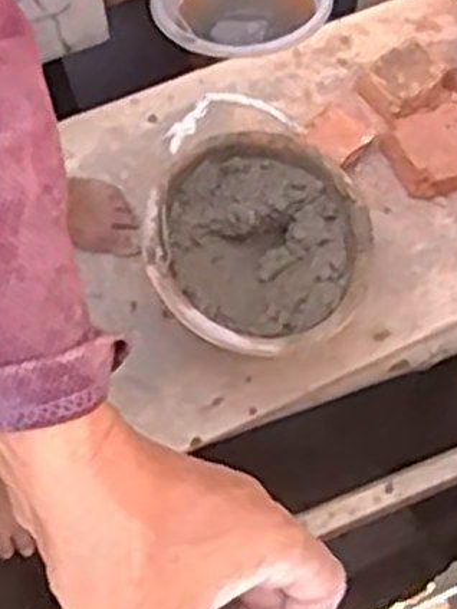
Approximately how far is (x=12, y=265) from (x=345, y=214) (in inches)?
31.91

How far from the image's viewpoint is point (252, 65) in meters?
1.365

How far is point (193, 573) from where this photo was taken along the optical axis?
35.6cm

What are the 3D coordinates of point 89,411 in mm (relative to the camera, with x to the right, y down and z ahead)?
(-46, 35, 342)

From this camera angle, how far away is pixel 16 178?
1.059 ft

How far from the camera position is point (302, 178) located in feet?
3.663

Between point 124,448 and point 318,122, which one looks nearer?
point 124,448

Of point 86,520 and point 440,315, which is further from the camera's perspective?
point 440,315

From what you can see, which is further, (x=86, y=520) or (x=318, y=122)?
(x=318, y=122)

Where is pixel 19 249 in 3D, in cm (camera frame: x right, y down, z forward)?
(-6.6, -1.8, 32.5)

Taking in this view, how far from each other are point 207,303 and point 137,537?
0.715m

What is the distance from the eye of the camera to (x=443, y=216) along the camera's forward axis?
1282 millimetres

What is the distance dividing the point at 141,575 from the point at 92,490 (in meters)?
0.032

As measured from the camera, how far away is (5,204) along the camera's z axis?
323 millimetres

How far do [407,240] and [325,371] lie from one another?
219mm

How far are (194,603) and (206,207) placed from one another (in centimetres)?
77.5

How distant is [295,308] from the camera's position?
1073mm

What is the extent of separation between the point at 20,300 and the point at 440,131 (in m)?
1.045

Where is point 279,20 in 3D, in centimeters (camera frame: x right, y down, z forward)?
(8.1, -45.4, 157.1)

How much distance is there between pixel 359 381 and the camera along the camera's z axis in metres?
1.209

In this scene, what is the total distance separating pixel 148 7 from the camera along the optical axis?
142.0 cm
